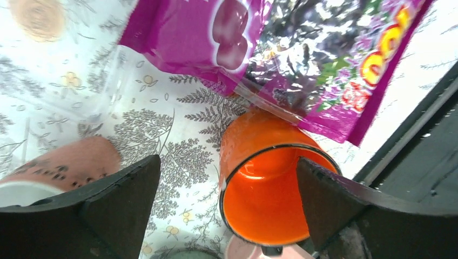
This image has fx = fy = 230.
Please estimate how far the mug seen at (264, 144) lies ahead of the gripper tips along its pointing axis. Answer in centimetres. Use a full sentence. For the fingertips to be even with the mug seen at (264, 144), the arm must advance 0.7 cm.
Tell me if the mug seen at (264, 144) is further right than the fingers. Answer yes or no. yes
